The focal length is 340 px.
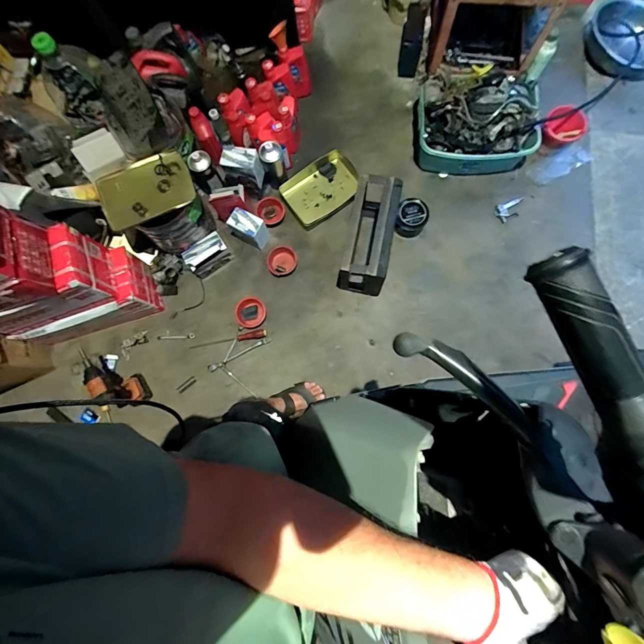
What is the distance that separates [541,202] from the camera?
4.652ft

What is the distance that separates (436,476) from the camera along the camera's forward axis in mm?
486

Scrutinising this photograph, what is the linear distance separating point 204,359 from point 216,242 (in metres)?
0.468

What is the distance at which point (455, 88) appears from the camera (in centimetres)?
128.8

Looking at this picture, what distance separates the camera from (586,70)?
1.594 m

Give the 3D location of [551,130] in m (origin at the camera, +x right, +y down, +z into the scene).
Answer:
(0.967, -0.807, 1.439)

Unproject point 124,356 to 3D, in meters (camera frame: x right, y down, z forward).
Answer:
(-0.809, 0.140, 1.400)

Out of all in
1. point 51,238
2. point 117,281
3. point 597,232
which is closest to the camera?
point 51,238

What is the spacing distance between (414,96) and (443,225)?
67.7 centimetres

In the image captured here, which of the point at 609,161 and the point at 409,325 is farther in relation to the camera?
the point at 609,161

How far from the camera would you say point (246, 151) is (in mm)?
1237

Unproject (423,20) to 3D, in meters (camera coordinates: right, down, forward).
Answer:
(0.447, -1.324, 1.503)

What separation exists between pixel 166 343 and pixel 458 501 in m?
1.269

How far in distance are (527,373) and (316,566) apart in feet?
3.125

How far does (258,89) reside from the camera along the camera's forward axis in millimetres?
1359

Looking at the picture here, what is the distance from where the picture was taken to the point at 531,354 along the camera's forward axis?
1303 millimetres

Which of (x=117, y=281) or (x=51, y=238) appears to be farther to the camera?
(x=117, y=281)

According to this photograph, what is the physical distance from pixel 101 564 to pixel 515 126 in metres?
1.662

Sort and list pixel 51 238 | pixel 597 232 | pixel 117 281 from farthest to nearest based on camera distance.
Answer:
1. pixel 597 232
2. pixel 117 281
3. pixel 51 238

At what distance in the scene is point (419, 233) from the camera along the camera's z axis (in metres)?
1.396

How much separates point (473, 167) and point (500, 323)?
2.099 ft

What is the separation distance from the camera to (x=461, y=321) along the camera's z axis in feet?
4.734

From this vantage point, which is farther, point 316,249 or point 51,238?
point 316,249
